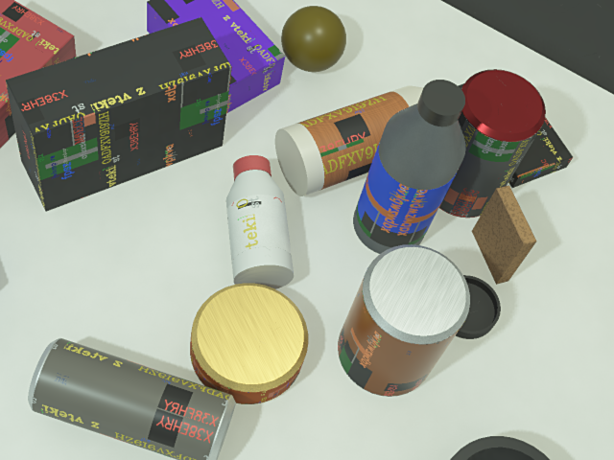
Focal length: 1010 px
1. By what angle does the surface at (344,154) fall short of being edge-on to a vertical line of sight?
46 degrees
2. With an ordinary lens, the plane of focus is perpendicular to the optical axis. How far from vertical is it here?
60 degrees
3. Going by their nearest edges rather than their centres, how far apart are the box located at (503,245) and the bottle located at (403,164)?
3.9 cm
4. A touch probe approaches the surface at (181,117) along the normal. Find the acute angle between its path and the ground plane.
0 degrees
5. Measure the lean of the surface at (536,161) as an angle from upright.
90 degrees
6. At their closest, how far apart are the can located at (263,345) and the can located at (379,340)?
2.6 cm
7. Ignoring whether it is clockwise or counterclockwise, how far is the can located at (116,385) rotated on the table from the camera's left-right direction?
17 degrees
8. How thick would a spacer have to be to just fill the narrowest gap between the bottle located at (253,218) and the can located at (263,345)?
0.7 cm
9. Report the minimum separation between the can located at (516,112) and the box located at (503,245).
1.0 cm
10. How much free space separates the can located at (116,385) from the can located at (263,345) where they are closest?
0.4 cm
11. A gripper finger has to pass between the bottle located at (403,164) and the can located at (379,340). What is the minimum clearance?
4.7 cm
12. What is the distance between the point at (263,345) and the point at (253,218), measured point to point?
9.9 cm
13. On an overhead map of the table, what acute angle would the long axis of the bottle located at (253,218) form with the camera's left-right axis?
83 degrees
